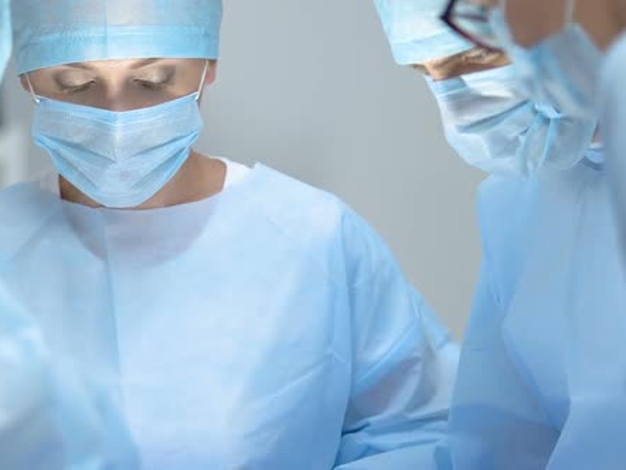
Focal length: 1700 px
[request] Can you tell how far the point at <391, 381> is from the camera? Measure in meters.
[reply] 1.458 meters
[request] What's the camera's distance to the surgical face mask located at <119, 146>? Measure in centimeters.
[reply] 139.2 centimeters
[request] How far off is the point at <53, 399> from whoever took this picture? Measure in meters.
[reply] 1.073 meters
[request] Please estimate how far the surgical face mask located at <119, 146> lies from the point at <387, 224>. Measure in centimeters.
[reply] 44.1 centimeters
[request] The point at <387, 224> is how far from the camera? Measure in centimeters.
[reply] 174.6 centimeters
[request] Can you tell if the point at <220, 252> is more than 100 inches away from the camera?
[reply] Nope
